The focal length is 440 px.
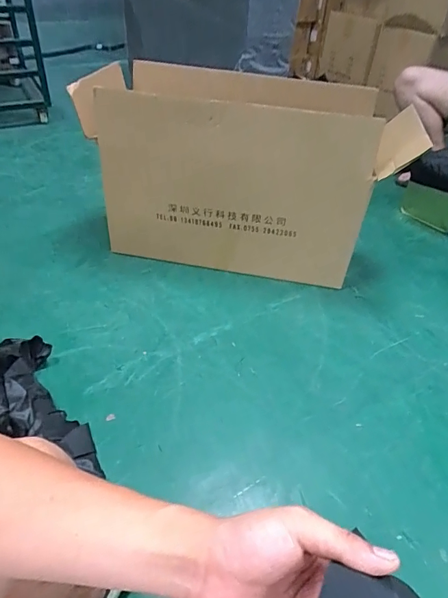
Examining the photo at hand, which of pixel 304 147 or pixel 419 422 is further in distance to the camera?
pixel 304 147

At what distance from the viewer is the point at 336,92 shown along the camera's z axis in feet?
3.988

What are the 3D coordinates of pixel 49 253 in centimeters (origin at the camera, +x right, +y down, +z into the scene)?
(-57.5, -15.0, 145.8)

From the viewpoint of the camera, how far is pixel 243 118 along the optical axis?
3.806 feet

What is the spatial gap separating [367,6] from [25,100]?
5.635ft

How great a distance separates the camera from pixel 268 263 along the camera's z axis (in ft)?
4.556

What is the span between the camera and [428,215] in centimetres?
169.9

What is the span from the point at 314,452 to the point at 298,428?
67 millimetres

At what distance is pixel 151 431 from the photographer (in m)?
1.022

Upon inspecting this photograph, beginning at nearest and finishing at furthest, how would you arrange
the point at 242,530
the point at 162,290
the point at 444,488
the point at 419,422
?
the point at 242,530
the point at 444,488
the point at 419,422
the point at 162,290

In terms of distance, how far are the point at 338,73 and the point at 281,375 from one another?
206.7cm

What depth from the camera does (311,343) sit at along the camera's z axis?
1.231 metres

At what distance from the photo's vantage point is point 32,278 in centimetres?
133.4

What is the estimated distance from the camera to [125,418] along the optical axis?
102.6 centimetres

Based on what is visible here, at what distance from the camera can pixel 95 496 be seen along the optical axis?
12.52 inches

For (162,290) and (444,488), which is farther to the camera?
(162,290)

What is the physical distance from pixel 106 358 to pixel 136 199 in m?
0.694

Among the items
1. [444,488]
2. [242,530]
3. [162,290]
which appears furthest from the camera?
[162,290]

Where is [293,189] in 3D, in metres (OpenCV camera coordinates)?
(0.197, -0.309, 1.251)

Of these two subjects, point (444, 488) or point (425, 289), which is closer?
point (444, 488)

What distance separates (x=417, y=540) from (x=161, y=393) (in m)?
0.624

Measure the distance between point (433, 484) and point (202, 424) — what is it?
0.522 metres

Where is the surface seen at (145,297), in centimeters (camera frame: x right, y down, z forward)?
(-23.5, -0.3, 132.3)
